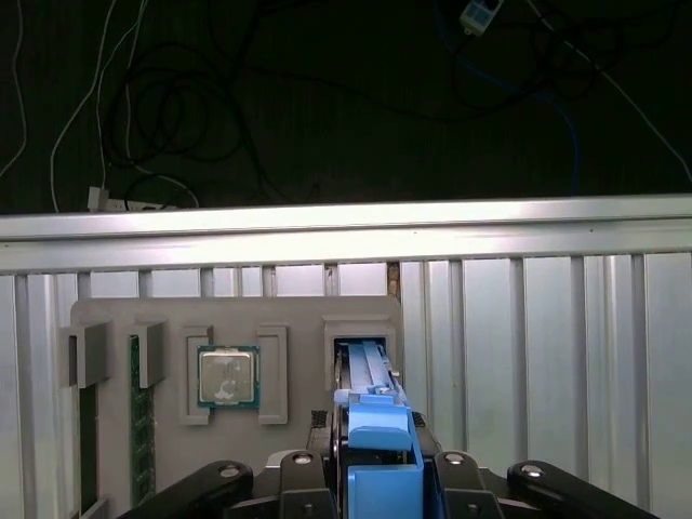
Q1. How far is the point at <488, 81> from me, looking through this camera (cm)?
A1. 110.7cm

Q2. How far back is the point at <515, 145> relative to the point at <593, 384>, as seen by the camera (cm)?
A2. 83.4cm

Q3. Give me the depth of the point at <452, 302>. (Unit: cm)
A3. 27.6cm

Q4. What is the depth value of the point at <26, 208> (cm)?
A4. 110.7cm

